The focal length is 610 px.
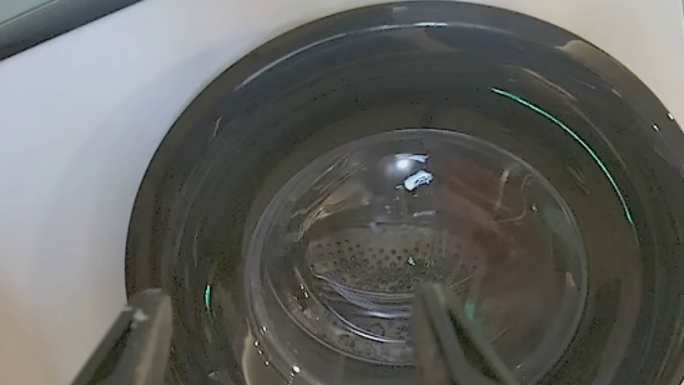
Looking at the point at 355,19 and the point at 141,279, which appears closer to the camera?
the point at 355,19

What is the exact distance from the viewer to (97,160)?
511 mm

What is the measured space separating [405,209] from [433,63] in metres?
0.138

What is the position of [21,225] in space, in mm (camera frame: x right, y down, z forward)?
(-294, 30, 542)

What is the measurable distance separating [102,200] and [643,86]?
0.436m

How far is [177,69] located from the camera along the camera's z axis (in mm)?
476

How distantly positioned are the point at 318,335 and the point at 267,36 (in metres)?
0.283

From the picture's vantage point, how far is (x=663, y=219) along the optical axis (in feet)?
1.587

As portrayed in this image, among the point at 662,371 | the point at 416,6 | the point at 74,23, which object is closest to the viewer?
the point at 416,6

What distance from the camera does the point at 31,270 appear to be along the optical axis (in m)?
0.561

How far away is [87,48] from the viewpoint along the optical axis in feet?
1.567

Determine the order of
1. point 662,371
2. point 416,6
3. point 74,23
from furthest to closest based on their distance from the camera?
point 662,371, point 74,23, point 416,6

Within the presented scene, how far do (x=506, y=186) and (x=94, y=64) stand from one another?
0.348 meters

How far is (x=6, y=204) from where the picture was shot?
536 millimetres

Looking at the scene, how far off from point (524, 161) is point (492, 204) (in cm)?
4.7

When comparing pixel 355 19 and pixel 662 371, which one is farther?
pixel 662 371

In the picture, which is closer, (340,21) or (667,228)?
(340,21)

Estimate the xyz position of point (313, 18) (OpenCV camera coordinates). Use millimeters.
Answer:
(-21, -126, 452)

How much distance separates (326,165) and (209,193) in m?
0.099

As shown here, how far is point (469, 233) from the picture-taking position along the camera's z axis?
1.760ft

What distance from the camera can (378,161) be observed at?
511 millimetres

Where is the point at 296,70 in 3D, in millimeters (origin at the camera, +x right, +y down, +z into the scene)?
(-33, -88, 448)

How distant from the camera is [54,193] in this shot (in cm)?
52.7
